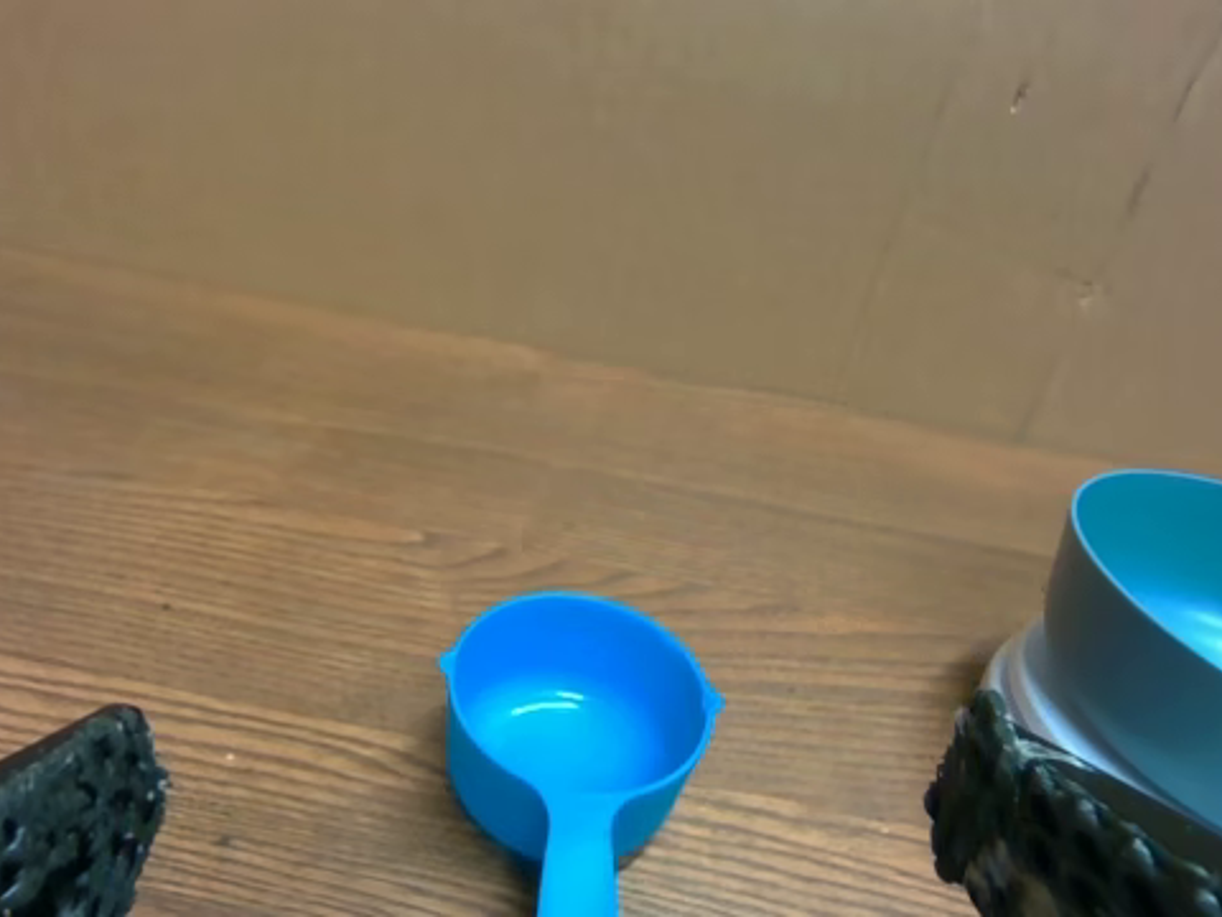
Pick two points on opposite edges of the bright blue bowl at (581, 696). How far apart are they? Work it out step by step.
Actual span ~ 9.4 cm
Edges: (498, 841), (626, 607)
Span in pixels = sqrt((626 - 498)**2 + (841 - 607)**2) = 267 px
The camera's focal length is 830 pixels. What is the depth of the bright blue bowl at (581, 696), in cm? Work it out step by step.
Distance = focal length * actual span / span in pixels = 830 * 9.4 / 267 = 29.2 cm
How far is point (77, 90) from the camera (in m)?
0.573
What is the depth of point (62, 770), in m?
0.079
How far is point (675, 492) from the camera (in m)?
0.480
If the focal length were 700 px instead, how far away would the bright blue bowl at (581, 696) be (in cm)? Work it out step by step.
Distance = focal length * actual span / span in pixels = 700 * 9.4 / 267 = 24.6 cm
